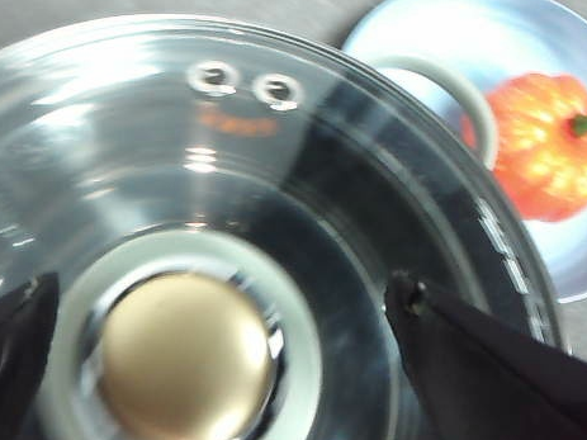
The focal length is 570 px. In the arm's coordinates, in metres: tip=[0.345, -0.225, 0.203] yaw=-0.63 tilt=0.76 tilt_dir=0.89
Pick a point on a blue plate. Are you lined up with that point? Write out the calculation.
Blue plate: at (496, 31)
Where the gripper would land if lowered vertically: (224, 288)
Offset right in the image ≈ 0.186 m
Offset up in the image ≈ 0.205 m
Image right, in the arm's axes = (cos(yaw), sin(yaw)) = (cos(-0.63), sin(-0.63)) = (0.808, -0.589)
Image up, in the arm's axes = (-sin(yaw), cos(yaw)) = (0.589, 0.808)
Move = offset right · image right + offset up · image up = 0.186 · (0.808, -0.589) + 0.205 · (0.589, 0.808) = (0.271, 0.056) m
Target = tip + move = (0.345, -0.225) + (0.271, 0.056) = (0.616, -0.169) m
Length of the move = √(0.271² + 0.056²) = 0.277 m
Lined up (within 0.02 m)? 0.277 ≥ 0.02, so no
